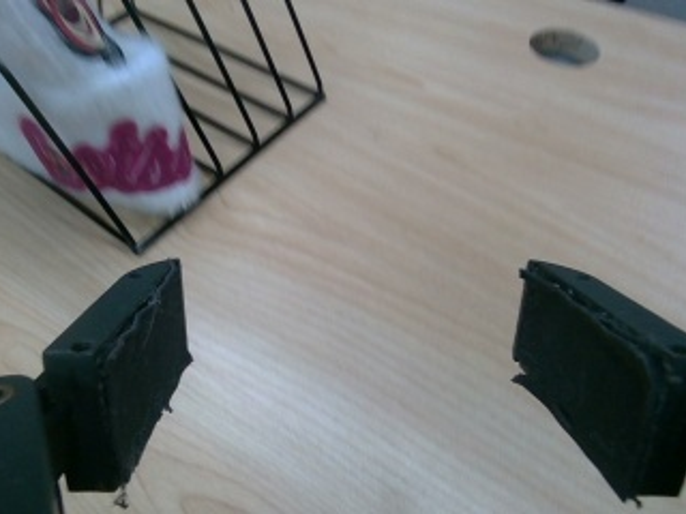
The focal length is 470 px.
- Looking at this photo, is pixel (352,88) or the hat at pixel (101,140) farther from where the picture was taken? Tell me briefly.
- Pixel (352,88) is the farther one.
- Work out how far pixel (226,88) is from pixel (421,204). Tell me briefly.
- About 6.1 in, straight-line.
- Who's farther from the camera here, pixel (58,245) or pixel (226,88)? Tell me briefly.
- Pixel (226,88) is the farther one.
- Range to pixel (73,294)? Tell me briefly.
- The depth is 8.3 in.
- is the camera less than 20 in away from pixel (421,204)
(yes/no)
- yes
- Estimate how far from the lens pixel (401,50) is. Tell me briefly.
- Roughly 13.5 in from the viewpoint.
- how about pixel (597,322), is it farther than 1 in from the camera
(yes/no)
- yes
